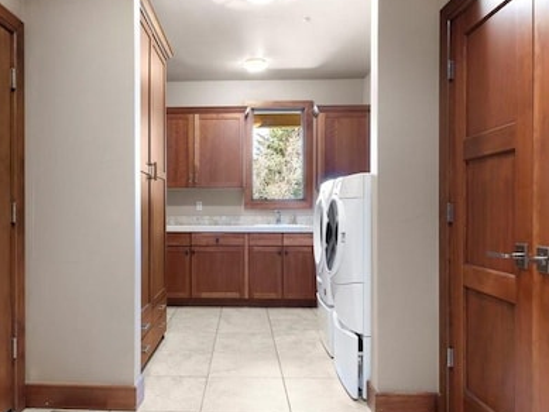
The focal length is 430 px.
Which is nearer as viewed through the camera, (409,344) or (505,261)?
(505,261)

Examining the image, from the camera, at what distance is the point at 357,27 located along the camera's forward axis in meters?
3.76

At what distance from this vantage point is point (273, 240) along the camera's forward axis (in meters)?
4.65

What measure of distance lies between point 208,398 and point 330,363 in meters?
1.01

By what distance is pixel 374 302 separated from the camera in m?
2.36

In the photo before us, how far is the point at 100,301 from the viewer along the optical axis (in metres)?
2.21

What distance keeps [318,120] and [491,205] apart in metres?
3.24

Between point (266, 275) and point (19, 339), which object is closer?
point (19, 339)

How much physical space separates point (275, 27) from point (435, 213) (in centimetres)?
220

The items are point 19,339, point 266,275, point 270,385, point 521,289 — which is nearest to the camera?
point 521,289

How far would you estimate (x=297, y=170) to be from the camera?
514cm

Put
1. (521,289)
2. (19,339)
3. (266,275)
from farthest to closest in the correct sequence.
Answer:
(266,275) → (19,339) → (521,289)

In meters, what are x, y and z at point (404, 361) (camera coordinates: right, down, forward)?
(0.66, 0.81, 2.32)

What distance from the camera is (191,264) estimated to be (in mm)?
4590

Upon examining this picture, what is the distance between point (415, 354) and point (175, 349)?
176 cm

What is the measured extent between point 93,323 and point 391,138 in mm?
1846

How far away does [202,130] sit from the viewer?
4.91 meters

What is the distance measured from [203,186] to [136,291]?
277cm

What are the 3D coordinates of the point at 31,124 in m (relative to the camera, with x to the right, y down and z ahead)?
(-1.30, -0.43, 2.18)

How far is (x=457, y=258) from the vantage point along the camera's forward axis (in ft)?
7.12

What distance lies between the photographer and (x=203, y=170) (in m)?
4.92

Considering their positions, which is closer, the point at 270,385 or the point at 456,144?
the point at 456,144

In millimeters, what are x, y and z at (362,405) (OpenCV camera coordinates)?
(466, 1092, 2416)
